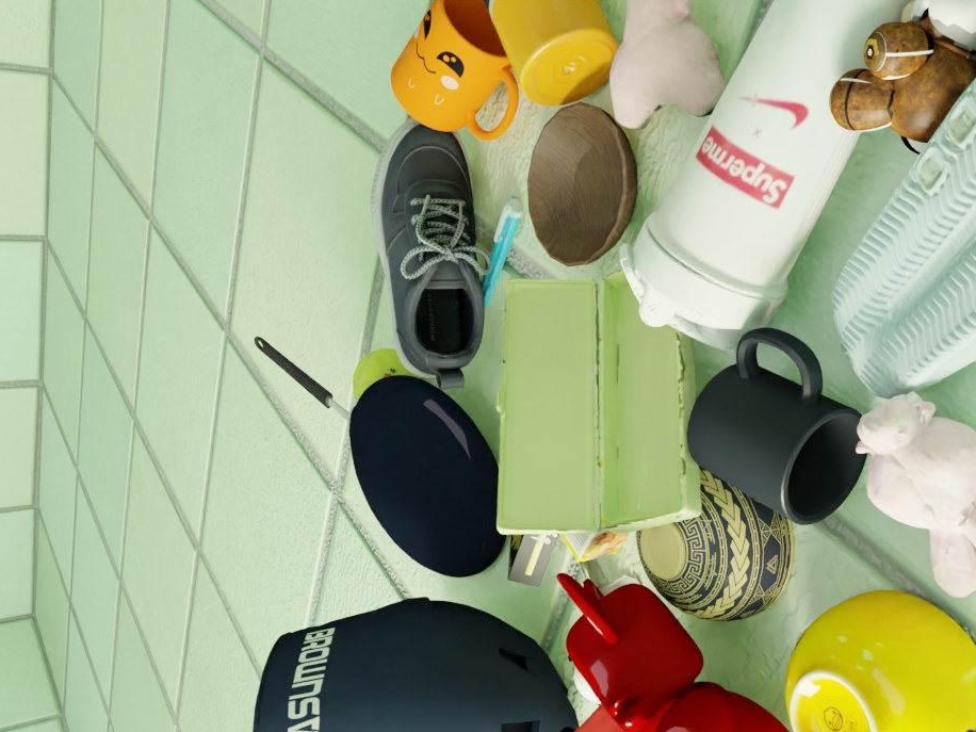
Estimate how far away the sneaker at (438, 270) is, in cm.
82.2
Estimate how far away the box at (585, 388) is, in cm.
64.4
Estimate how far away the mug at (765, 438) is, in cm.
56.0
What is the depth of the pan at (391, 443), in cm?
92.6
